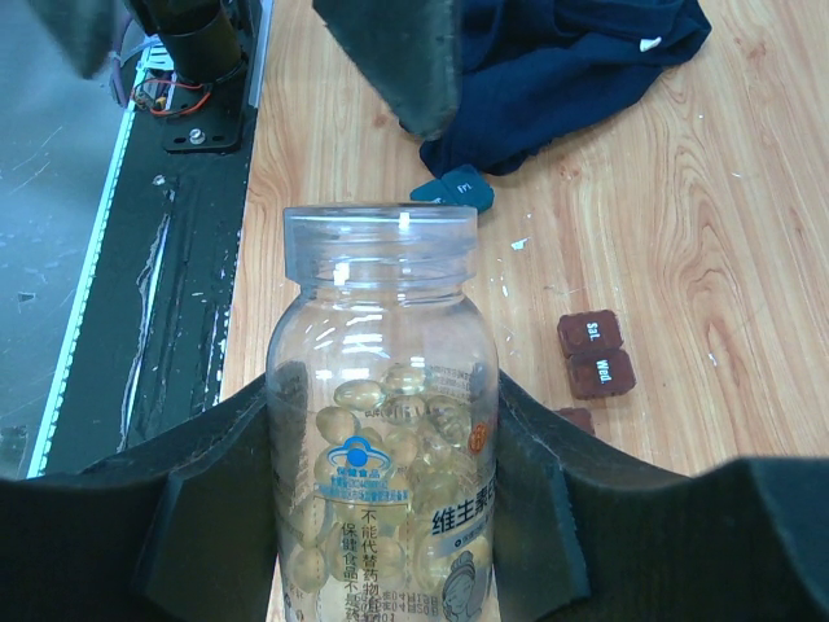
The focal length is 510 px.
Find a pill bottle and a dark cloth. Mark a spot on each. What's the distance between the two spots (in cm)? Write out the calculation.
Pill bottle: pixel (381, 375), depth ≈ 8.8 cm
Dark cloth: pixel (551, 65), depth ≈ 38.6 cm
Offset in the image plane ≈ 22.9 cm
Depth offset = 38.6 - 8.8 = 29.8 cm
Straight-line distance = √(offset in the image plane² + depth offset²) = √(22.9² + 29.8²) = 37.6 cm
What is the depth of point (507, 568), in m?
0.101
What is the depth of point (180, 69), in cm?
45.7
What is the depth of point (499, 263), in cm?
39.1
